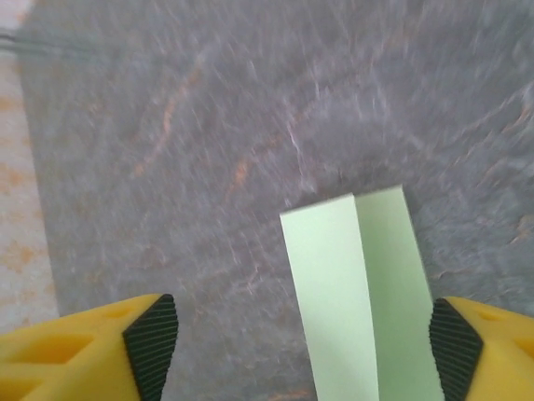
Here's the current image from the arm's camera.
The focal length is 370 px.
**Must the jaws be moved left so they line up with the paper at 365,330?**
no

